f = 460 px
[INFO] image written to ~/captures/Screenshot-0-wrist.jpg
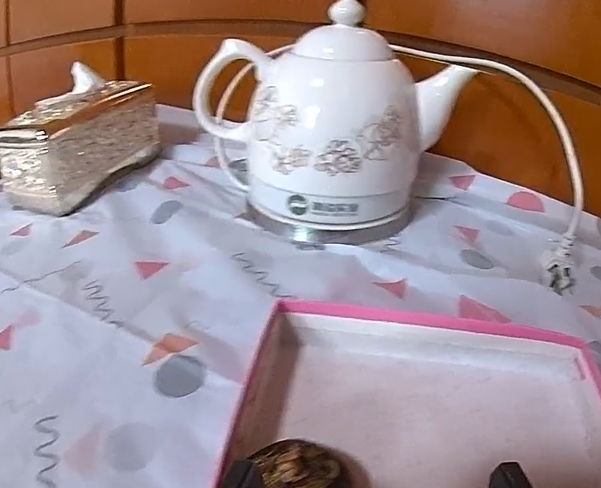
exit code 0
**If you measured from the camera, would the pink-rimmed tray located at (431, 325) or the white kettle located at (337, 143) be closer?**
pink-rimmed tray

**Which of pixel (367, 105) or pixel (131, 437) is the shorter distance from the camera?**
pixel (131, 437)

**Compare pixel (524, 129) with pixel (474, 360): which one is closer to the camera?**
pixel (474, 360)

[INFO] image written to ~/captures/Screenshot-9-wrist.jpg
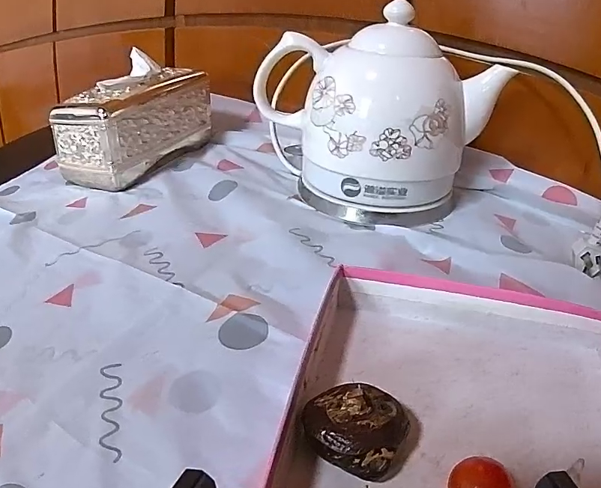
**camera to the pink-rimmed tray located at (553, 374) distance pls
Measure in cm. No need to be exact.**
24

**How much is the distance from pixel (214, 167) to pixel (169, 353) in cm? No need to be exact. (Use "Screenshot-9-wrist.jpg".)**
29

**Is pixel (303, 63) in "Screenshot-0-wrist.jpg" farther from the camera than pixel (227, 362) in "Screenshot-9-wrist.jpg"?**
Yes

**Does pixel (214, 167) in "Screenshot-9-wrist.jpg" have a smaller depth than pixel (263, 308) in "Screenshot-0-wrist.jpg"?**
No

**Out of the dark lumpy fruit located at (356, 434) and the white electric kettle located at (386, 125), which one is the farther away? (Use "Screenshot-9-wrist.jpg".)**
white electric kettle

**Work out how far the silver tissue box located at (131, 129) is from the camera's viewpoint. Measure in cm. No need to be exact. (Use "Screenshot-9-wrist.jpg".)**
46

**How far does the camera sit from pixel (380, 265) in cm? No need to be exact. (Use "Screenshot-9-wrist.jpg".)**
33

